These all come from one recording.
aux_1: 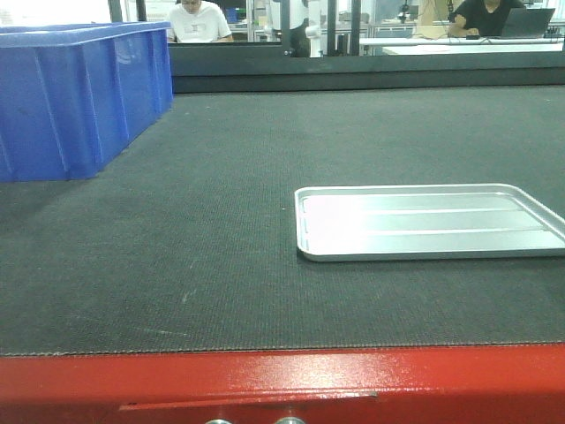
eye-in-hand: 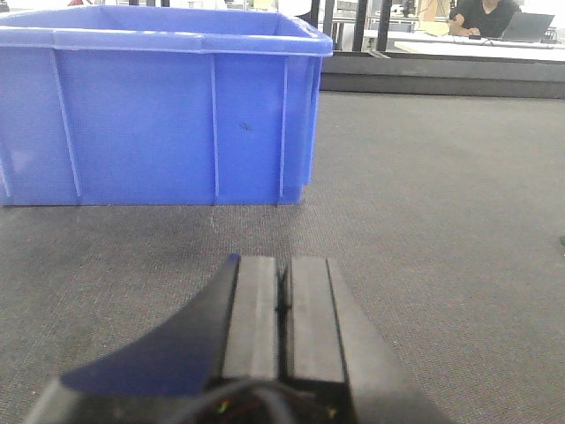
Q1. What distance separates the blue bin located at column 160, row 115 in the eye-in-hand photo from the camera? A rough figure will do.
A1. 0.40 m.

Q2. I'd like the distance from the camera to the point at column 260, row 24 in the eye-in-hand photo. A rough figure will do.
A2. 0.76 m.

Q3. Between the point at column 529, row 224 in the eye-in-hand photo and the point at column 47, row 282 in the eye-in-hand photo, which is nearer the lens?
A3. The point at column 47, row 282 in the eye-in-hand photo.

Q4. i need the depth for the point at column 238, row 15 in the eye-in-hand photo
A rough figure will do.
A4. 0.74 m.

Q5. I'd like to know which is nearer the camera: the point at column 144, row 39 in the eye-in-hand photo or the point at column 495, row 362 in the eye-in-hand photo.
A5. The point at column 495, row 362 in the eye-in-hand photo.

